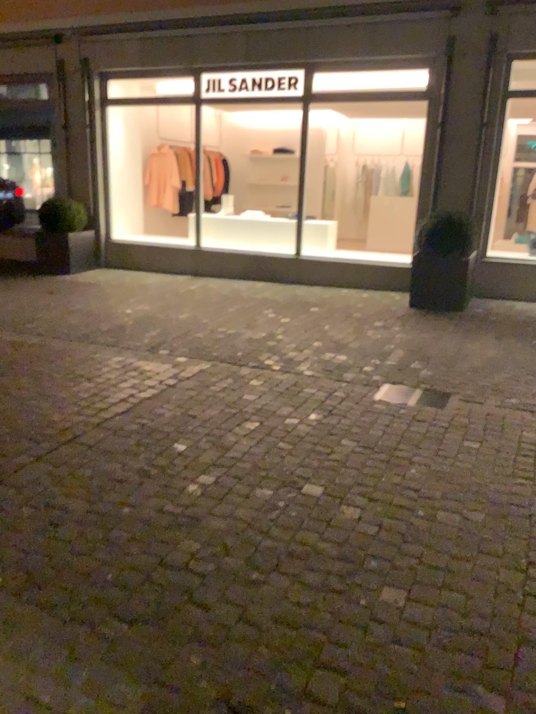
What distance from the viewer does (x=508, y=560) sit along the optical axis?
7.48 ft

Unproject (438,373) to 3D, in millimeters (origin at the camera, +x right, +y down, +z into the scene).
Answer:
(1315, 189, 4586)

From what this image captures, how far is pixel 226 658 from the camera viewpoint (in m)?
1.83

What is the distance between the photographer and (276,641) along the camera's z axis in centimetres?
189

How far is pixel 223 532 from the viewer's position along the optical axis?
2439 mm

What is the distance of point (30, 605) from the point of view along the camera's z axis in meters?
2.03

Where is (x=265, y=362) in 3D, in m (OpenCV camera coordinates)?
(-0.01, 0.11, 4.77)

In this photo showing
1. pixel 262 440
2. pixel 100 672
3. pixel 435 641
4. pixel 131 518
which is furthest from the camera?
pixel 262 440

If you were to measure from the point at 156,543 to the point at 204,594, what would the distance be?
357 millimetres

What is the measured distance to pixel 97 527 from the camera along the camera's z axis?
2467mm

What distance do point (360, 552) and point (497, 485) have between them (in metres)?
0.91

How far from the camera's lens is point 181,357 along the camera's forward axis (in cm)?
485

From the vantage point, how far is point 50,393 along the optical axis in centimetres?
396

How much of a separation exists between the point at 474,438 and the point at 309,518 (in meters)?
1.35

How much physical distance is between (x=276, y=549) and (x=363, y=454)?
98 centimetres

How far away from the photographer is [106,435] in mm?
3344

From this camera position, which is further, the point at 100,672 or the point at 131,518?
the point at 131,518

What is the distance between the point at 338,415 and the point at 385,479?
861 millimetres

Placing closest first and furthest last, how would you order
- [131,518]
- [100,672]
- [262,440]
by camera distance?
1. [100,672]
2. [131,518]
3. [262,440]

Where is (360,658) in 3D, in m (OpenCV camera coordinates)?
(0.29, 0.95, 1.83)

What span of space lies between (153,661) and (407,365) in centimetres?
342

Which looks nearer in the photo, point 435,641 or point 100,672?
point 100,672
